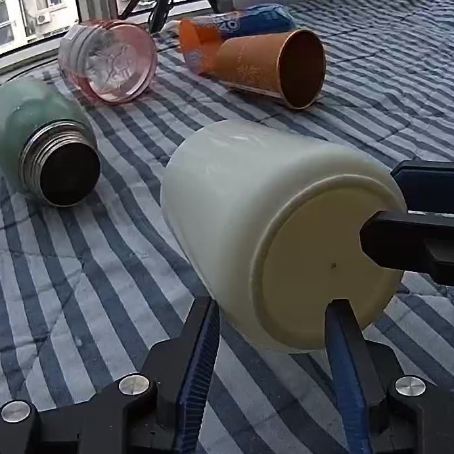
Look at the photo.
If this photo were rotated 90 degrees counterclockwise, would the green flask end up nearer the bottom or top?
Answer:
bottom
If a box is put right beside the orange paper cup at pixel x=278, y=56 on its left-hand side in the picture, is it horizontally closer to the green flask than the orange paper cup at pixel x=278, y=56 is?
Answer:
yes
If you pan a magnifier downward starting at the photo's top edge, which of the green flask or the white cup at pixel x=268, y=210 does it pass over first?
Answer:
the green flask
